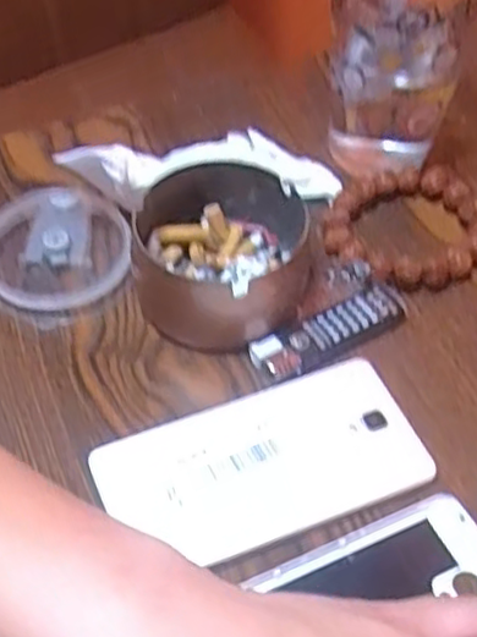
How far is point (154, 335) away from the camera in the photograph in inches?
16.05

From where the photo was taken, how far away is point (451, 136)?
50.5 cm

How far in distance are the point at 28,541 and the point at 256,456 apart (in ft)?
0.43

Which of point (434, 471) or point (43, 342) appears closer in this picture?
point (434, 471)

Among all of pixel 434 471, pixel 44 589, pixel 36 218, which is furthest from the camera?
pixel 36 218

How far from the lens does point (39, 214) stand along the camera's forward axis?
452mm

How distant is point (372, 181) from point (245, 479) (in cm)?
20.0

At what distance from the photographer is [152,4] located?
1109 mm

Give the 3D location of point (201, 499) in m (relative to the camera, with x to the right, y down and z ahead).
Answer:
(-0.016, 0.079, 0.339)

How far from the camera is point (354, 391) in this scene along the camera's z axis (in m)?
0.38

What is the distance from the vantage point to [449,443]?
37.2cm

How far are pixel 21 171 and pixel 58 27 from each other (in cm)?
65.9

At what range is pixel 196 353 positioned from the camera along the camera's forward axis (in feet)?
1.31

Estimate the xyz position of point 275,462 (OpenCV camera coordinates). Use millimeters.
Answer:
(17, 65, 351)

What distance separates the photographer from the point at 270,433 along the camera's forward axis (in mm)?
361

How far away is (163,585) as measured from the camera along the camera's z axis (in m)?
0.24

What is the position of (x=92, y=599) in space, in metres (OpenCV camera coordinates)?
(-0.044, 0.085, 0.230)

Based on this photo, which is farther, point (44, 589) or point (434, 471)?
point (434, 471)

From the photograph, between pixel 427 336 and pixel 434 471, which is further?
pixel 427 336

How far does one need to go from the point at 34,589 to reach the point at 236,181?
258 mm

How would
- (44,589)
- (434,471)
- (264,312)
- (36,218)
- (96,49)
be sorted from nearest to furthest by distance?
(44,589) < (434,471) < (264,312) < (36,218) < (96,49)

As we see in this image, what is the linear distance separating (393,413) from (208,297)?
10.2 cm

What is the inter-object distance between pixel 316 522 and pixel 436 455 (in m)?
0.07
